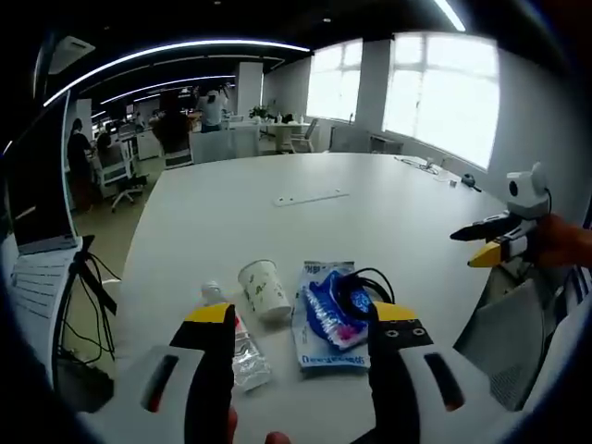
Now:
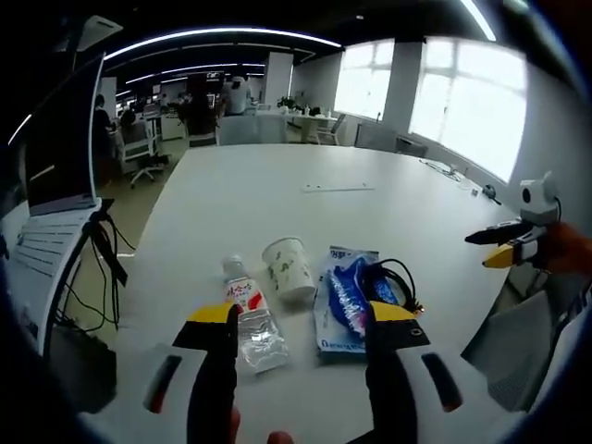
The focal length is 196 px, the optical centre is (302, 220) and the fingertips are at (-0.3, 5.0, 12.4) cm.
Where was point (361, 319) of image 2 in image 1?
[339, 332]
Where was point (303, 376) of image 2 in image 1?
[288, 390]
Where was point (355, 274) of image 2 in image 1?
[330, 288]
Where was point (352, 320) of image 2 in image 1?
[331, 334]
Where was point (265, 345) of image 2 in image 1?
[248, 365]
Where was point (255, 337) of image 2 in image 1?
[237, 359]
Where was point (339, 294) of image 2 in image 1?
[315, 309]
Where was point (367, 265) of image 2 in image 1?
[342, 277]
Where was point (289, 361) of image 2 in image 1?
[272, 378]
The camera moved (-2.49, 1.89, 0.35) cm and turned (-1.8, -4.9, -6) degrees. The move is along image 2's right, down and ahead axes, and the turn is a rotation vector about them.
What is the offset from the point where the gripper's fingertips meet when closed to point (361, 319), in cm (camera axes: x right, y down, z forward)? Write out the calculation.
Match in image 1: (339, 332)
Lens distortion: too large to triangulate
Estimated depth ~ 24.0 cm
Right of the camera ~ 8.3 cm
Down from the camera ~ 13.8 cm
From the fingertips = (right, down, depth) - fingertips = (8.3, 13.8, 24.0) - (-0.3, 5.0, 12.4) = (8.6, 8.8, 11.6) cm
Would the fingertips close on that exact spot? no
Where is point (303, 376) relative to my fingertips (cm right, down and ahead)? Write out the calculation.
Match in image 1: (288, 390)
Lens distortion: too large to triangulate
Estimated depth ~ 18.4 cm
Right of the camera ~ 0.2 cm
Down from the camera ~ 19.0 cm
From the fingertips = (right, down, depth) - fingertips = (0.2, 19.0, 18.4) - (-0.3, 5.0, 12.4) = (0.5, 14.0, 6.0) cm
Would the fingertips close on that exact spot? no
